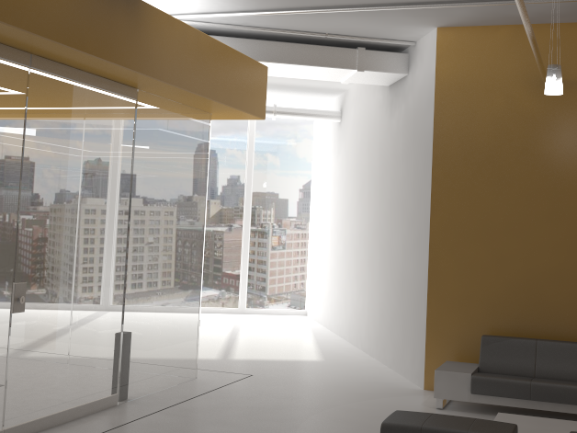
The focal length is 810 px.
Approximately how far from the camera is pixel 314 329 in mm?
15574

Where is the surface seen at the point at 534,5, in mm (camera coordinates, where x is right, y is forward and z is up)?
(2743, 8869, 2357)

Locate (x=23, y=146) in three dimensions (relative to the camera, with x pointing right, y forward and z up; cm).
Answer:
(-226, 704, 60)

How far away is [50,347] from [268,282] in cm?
1050

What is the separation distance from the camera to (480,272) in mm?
9816

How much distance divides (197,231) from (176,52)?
252 cm

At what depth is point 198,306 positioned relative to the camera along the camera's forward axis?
10.2 meters

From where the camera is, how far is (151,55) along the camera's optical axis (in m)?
7.90

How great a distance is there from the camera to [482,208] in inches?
387

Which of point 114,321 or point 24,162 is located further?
point 114,321

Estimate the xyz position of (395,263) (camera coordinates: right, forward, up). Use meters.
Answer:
(1.51, 11.44, -0.66)

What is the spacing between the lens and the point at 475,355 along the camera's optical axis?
32.2ft

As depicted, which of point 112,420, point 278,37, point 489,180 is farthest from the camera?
point 278,37

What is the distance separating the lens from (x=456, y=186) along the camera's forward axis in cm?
995

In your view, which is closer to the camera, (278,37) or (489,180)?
(489,180)

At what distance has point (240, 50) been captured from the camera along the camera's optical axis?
10.9m

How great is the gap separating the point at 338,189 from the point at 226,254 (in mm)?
3544

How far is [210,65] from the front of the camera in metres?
9.09

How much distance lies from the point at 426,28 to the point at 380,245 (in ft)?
11.5

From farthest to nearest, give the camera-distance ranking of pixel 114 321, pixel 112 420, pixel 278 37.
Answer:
pixel 278 37
pixel 114 321
pixel 112 420

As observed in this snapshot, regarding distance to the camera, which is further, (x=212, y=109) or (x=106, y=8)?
(x=212, y=109)

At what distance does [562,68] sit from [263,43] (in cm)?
392

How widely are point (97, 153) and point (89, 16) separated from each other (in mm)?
1547
